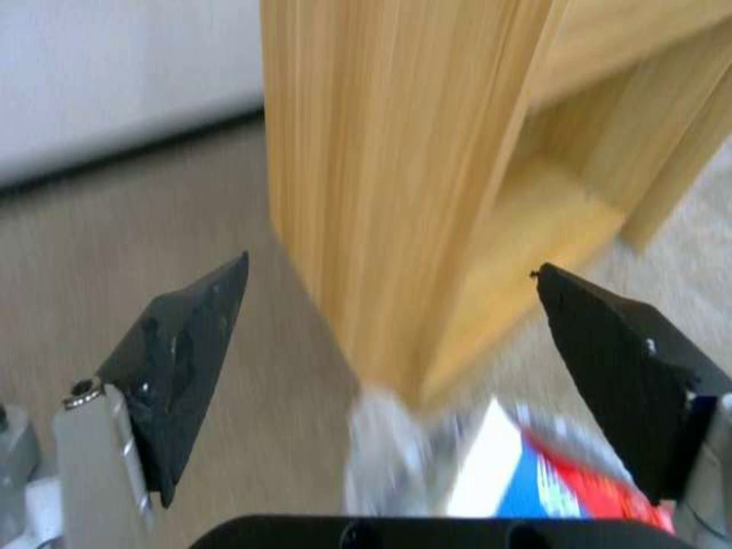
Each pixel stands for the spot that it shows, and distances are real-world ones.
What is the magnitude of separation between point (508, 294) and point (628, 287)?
0.348 m

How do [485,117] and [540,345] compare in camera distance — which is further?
[540,345]

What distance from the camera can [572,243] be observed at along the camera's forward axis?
0.640 meters

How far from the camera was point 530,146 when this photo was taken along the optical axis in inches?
30.77

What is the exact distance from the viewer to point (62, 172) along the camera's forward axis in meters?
0.654

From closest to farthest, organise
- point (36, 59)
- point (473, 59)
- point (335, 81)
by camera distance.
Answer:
point (473, 59), point (335, 81), point (36, 59)

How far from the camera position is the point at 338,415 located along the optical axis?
1.677 ft

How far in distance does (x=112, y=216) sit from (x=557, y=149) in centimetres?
84.7

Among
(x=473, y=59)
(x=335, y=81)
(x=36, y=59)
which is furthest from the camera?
(x=36, y=59)

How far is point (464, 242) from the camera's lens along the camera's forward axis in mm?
306

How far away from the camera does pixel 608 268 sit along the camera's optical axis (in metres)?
0.749

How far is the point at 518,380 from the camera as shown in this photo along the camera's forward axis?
594mm

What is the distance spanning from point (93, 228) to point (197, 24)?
12.02 inches

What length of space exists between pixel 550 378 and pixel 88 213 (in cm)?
79.1

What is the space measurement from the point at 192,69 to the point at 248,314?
0.352 meters

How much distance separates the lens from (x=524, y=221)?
2.143ft

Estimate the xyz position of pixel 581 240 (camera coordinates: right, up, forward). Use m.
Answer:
(0.381, 0.049, 0.648)

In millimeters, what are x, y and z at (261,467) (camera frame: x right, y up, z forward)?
(-128, -177, 462)

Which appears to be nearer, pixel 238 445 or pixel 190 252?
pixel 238 445

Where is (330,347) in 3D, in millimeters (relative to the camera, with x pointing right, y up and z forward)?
(-51, -79, 561)

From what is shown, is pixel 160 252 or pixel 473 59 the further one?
pixel 160 252

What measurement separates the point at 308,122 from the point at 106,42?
0.363 m

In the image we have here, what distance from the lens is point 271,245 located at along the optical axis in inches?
25.23
